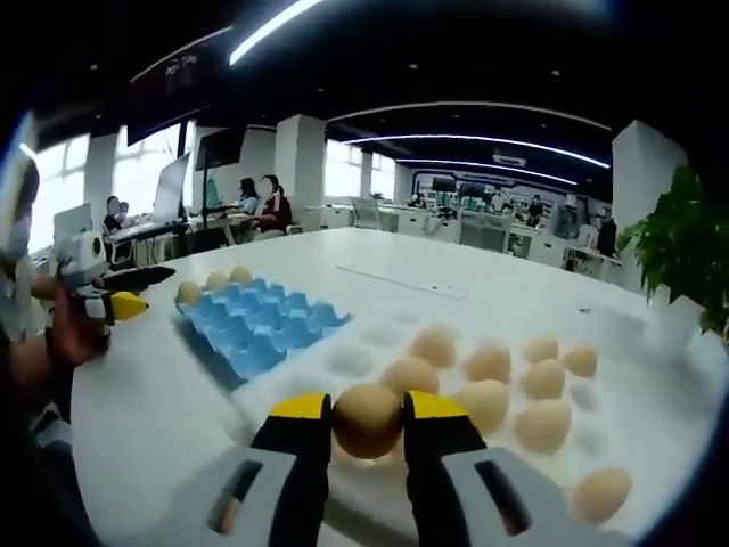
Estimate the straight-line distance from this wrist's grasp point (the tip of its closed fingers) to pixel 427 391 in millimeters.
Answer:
38

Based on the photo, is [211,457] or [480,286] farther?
[480,286]

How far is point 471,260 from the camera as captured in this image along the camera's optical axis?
0.708 meters

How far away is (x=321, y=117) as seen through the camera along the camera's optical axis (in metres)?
3.863

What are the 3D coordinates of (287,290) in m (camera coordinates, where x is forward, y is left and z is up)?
(0.417, 0.145, -0.014)

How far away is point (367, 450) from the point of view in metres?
0.089

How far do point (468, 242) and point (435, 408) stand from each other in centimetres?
199.0

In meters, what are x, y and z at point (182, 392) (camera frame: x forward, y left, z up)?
(0.159, 0.176, -0.104)

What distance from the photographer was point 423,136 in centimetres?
443.6

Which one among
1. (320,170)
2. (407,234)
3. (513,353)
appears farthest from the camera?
(320,170)

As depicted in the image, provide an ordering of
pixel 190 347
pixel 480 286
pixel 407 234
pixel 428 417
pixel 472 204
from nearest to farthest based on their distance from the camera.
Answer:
1. pixel 428 417
2. pixel 190 347
3. pixel 480 286
4. pixel 407 234
5. pixel 472 204

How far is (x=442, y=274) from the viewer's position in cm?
55.1

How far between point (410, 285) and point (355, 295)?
121mm

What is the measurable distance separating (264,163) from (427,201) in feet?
13.315

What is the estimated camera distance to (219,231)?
2014mm

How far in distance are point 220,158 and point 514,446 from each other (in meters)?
2.233

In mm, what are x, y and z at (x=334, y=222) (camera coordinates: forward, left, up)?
(3516, 508, 899)

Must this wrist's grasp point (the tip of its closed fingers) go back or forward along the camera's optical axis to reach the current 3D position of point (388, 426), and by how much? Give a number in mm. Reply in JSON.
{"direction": "back", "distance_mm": 35}

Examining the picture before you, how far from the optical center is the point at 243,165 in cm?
399.5

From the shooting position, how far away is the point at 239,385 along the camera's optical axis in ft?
0.617

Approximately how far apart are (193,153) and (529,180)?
7.629m

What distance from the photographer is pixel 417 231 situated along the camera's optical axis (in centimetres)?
273.9

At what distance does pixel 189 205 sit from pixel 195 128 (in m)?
1.545

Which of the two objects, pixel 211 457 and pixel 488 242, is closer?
pixel 211 457

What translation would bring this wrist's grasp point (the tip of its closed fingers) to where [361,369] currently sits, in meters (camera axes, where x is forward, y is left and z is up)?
(0.052, 0.016, -0.013)

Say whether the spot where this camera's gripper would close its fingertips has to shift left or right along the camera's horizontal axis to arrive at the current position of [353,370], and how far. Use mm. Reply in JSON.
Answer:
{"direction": "left", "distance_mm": 23}

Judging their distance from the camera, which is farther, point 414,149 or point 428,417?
point 414,149
